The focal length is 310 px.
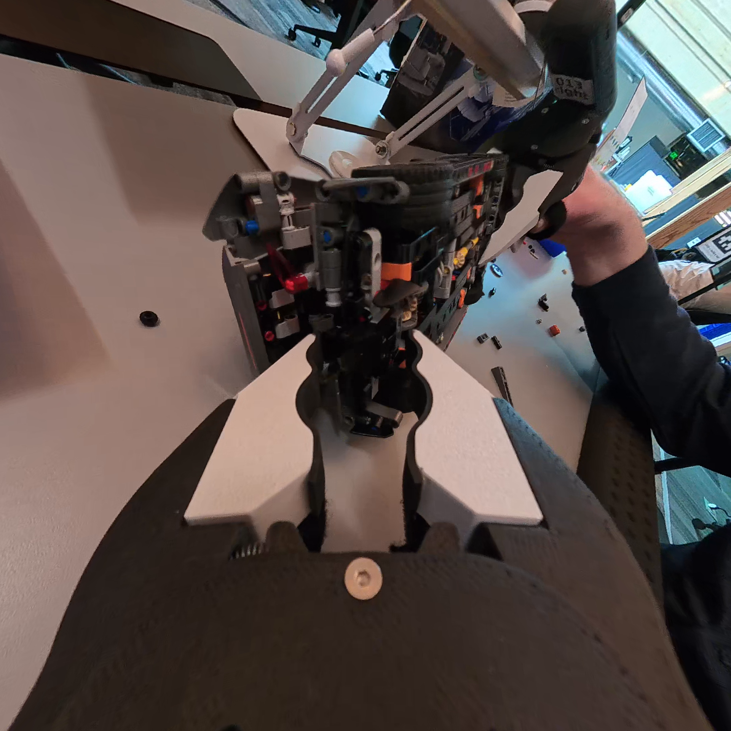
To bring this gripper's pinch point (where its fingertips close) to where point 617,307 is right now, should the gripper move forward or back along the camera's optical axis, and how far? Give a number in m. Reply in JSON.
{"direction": "forward", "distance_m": 0.218}

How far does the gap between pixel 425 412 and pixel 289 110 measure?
43.0 cm

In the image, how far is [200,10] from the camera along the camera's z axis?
1.173 ft

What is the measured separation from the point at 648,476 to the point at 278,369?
18.16 inches

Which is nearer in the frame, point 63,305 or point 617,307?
point 63,305

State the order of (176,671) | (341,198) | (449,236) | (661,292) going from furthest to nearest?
1. (661,292)
2. (449,236)
3. (341,198)
4. (176,671)

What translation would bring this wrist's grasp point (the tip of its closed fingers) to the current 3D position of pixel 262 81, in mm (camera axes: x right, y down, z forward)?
(-120, -316, 206)

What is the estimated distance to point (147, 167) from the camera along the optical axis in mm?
210

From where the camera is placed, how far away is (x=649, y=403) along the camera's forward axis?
0.396m

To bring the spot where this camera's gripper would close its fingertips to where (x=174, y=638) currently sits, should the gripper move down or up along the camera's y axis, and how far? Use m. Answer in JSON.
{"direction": "down", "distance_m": 0.054}

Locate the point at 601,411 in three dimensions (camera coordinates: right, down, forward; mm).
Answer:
(308, 60, 400)

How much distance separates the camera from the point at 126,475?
12.8 centimetres

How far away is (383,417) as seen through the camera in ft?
0.500

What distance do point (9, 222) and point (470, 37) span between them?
0.316 meters

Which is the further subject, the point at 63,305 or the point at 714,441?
the point at 714,441

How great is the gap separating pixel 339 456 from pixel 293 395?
10.3 centimetres

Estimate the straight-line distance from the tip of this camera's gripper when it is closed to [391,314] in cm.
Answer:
2.4

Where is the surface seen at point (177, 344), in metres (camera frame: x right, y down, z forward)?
(-0.101, -0.011, 0.165)

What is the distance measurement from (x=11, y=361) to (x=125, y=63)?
0.273 metres

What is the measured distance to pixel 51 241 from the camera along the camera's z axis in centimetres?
15.5

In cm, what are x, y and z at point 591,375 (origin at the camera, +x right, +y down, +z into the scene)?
(35.2, 1.6, 47.7)

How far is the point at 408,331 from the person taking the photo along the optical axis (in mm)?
134

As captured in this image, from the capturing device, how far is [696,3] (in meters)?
3.833

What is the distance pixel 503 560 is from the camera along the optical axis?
0.180 ft

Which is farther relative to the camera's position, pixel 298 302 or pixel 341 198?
pixel 298 302

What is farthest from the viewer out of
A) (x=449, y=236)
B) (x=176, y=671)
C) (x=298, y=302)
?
(x=449, y=236)

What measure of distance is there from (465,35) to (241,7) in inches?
126.67
